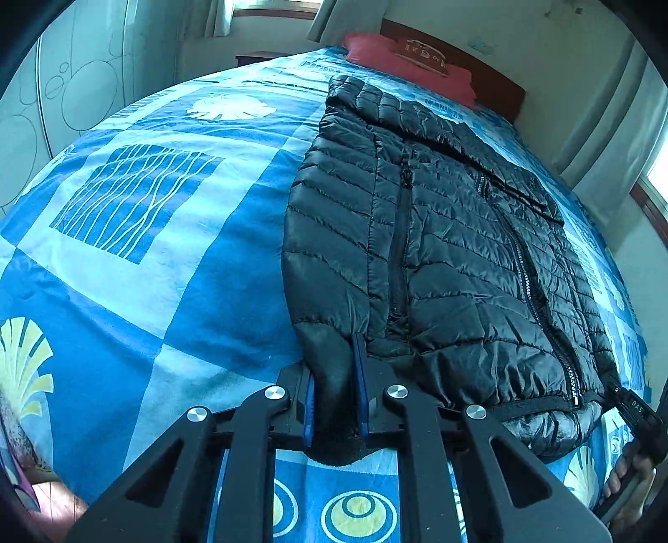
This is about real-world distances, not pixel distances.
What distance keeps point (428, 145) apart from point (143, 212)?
378 mm

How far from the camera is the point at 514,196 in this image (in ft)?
1.21

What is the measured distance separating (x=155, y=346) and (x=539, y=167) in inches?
53.32

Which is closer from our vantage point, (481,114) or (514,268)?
(514,268)

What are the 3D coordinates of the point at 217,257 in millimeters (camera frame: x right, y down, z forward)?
(-80, -15, 159)

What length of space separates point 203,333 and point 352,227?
0.391ft

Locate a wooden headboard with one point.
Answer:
[501,84]

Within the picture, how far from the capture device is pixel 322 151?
0.23 meters

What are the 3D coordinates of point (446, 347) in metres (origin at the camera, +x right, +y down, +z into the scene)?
(0.061, 0.038, 0.130)

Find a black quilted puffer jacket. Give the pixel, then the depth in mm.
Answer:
[439, 234], 208 mm

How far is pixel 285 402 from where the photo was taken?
0.07m

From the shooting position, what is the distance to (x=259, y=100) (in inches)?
13.55

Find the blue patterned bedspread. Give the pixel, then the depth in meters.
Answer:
(167, 251), 0.151 meters

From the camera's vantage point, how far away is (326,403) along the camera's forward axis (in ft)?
0.31

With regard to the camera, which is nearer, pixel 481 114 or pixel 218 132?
pixel 218 132

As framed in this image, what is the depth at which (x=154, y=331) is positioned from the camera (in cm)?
11.9

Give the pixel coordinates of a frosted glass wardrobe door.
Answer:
(84,84)

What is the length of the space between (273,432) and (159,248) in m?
0.15

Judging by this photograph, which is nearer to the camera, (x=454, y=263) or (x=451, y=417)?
(x=451, y=417)

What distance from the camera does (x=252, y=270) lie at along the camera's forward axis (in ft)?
0.53

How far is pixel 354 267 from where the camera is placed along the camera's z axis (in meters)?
0.15
